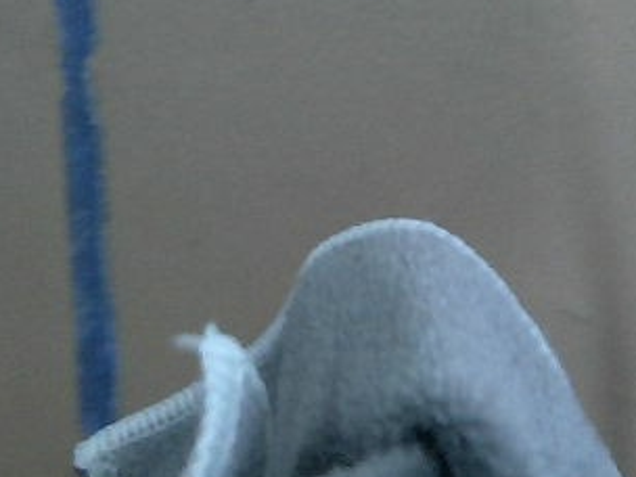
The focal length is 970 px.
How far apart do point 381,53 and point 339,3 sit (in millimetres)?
14

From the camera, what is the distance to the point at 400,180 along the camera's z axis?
0.215 meters

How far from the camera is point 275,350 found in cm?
16.7

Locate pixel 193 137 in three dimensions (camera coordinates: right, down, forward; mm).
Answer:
(-28, -23, 215)

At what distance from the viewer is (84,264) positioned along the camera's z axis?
21.7 centimetres

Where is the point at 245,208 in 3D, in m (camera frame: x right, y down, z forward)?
(-0.016, -0.007, 0.216)

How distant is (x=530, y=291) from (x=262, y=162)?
66 mm

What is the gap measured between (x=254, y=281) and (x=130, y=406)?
40mm

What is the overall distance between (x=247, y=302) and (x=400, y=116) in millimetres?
54

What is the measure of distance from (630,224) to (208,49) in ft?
0.331

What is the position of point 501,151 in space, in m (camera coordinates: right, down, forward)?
(0.040, -0.019, 0.214)

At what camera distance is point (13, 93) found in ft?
0.702

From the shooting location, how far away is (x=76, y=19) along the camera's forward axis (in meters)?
0.213

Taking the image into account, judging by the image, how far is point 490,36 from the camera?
21.2cm

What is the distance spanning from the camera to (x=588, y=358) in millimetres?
218

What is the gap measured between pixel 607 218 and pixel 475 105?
0.038 m

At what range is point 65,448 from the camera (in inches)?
8.66

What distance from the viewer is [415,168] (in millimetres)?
215
